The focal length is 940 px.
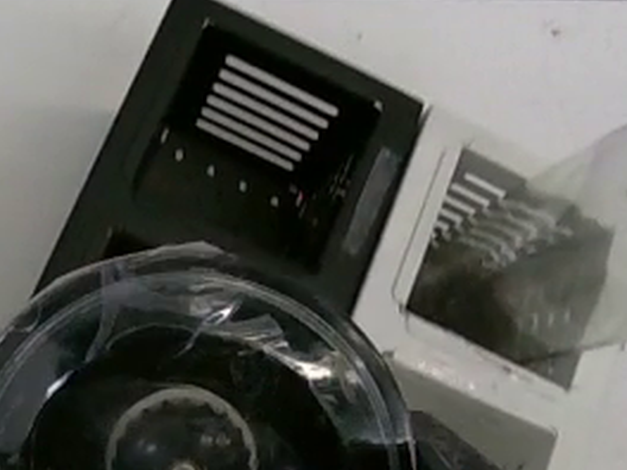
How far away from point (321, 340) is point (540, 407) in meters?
0.260

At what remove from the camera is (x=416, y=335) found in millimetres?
352

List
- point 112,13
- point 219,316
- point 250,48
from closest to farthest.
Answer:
point 219,316 → point 250,48 → point 112,13

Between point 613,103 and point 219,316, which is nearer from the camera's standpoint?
point 219,316

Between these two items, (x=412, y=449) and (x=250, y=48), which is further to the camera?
(x=250, y=48)

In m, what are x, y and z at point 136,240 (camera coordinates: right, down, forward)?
(-0.063, 0.002, 0.331)

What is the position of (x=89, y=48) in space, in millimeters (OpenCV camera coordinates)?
(-117, -97, 488)

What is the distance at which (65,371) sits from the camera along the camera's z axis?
114 millimetres

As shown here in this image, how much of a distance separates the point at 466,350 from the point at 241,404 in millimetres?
248

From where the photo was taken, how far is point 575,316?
12.92 inches

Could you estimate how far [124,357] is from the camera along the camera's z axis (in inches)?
4.52

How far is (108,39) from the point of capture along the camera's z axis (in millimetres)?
493

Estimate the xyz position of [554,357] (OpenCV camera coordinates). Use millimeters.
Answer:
(93, 48, 368)

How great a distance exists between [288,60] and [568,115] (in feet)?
0.825

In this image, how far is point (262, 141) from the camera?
1.389 feet

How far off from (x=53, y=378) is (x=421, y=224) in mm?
263

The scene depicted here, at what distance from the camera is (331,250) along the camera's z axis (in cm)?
35.2

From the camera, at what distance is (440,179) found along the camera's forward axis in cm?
37.4

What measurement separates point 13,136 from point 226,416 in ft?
1.243

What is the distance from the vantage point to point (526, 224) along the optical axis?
1.102 feet

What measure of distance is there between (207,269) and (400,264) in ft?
0.801

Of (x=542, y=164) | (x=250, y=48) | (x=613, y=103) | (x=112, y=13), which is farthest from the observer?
(x=613, y=103)
